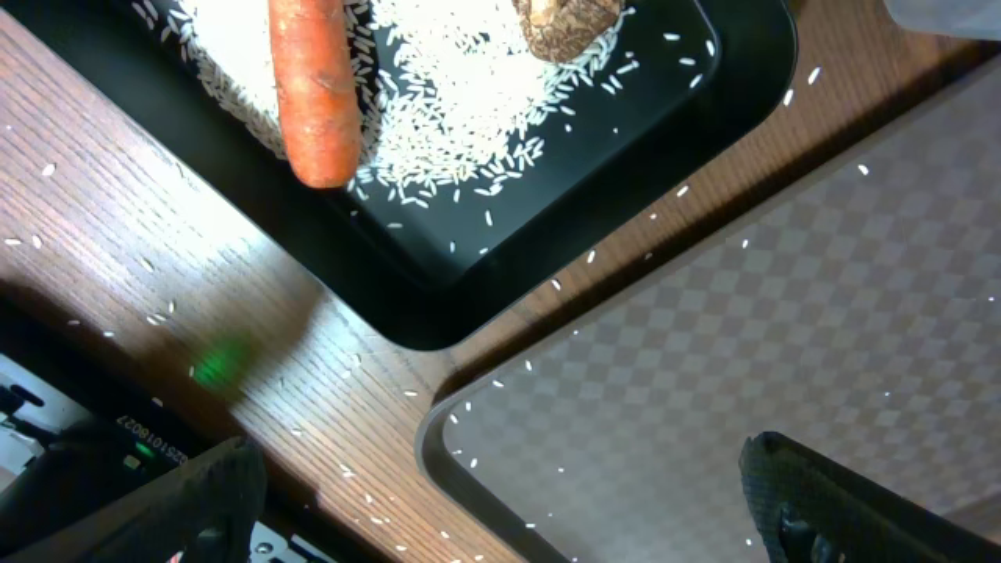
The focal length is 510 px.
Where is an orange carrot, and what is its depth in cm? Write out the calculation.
Pixel: (315, 77)
Endpoints: (278, 96), (355, 87)
Apparent size = √((355 - 278)² + (96 - 87)²) = 78 px
Actual size ≈ 2.7 cm
Depth = focal length · actual size / apparent size = 510 · 2.7 / 78 = 17.7 cm
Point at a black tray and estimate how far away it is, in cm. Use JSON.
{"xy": [426, 291], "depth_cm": 24.2}
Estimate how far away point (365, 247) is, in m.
0.231
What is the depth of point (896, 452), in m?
0.305
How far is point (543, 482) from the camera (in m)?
0.310
